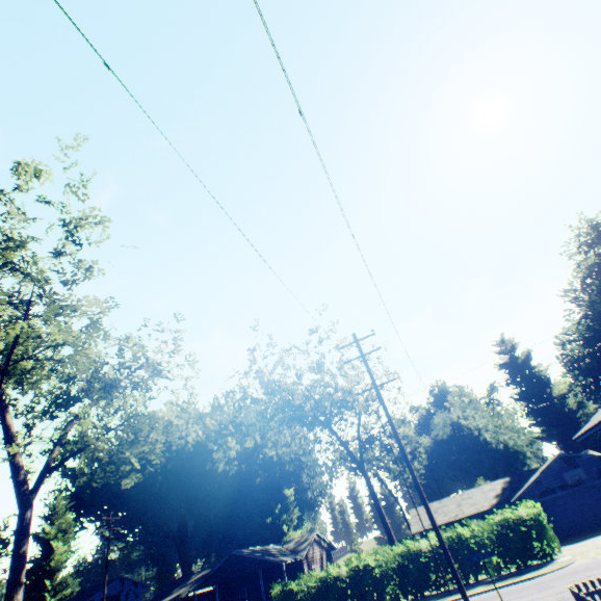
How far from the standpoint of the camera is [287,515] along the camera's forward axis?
57.8 metres

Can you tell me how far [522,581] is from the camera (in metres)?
17.6

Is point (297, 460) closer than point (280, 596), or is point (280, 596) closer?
point (280, 596)

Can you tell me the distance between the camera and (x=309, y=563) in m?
36.2

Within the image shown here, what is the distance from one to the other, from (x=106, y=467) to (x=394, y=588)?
70.6ft

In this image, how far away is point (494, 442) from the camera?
56788 millimetres

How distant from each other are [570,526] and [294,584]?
23.6 m

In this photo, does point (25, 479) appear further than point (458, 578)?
Yes

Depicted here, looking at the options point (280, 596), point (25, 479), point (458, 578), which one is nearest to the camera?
point (458, 578)

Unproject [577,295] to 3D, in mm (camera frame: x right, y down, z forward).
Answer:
(43014, -500, 51564)

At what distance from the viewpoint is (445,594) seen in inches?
789

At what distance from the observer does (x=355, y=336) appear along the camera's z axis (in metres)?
17.1

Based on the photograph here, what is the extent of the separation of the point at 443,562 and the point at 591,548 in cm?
885

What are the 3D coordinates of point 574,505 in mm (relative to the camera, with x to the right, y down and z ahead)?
(23580, 17794, 28059)

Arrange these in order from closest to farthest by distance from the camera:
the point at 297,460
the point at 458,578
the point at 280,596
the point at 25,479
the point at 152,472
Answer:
1. the point at 458,578
2. the point at 25,479
3. the point at 280,596
4. the point at 152,472
5. the point at 297,460

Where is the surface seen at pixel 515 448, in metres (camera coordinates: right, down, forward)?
(35.40, 24.67, 54.07)

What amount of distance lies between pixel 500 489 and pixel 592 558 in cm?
2075

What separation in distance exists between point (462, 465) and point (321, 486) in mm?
28646

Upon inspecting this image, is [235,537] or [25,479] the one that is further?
[235,537]

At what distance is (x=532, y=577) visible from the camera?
17.6 metres

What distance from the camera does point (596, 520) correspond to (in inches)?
1068

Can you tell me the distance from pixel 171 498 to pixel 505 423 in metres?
70.3

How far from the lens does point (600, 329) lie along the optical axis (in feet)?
135
